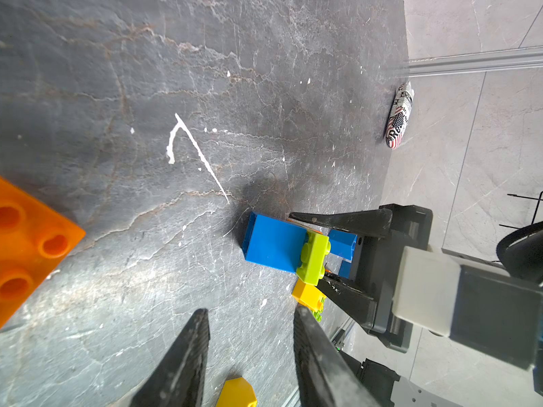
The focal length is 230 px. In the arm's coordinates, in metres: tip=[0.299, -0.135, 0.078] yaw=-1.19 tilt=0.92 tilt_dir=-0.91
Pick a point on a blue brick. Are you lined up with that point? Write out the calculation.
Blue brick: pixel (273, 242)
Where the gripper would land, going straight down: (165, 268)
Error right in the image ≈ 0.068 m
Error up in the image ≈ 0.000 m
Image right, in the arm's axes = (cos(yaw), sin(yaw)) = (cos(-1.19), sin(-1.19)) = (0.372, -0.928)
Image up, in the arm's axes = (-sin(yaw), cos(yaw)) = (0.928, 0.372)
Move = error right × image right + error up × image up = 0.068 × (0.372, -0.928) + 0.000 × (0.928, 0.372) = (0.025, -0.063) m
Target = tip + move = (0.299, -0.135) + (0.025, -0.063) = (0.324, -0.198) m
Distance to move = √(0.025² + (-0.063)²) = 0.068 m
Lined up (within 0.02 m)? 0.068 ≥ 0.02, so no
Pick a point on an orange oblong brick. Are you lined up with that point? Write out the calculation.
Orange oblong brick: pixel (1, 240)
Where the gripper would land, going straight down: (165, 268)
Error right in the image ≈ -0.060 m
Error up in the image ≈ 0.040 m
Image right, in the arm's axes = (cos(yaw), sin(yaw)) = (cos(-1.19), sin(-1.19)) = (0.372, -0.928)
Image up, in the arm's axes = (-sin(yaw), cos(yaw)) = (0.928, 0.372)
Move = error right × image right + error up × image up = -0.060 × (0.372, -0.928) + 0.040 × (0.928, 0.372) = (0.015, 0.071) m
Target = tip + move = (0.299, -0.135) + (0.015, 0.071) = (0.314, -0.064) m
Distance to move = √(0.015² + 0.071²) = 0.073 m
Lined up (within 0.02 m)? 0.073 ≥ 0.02, so no
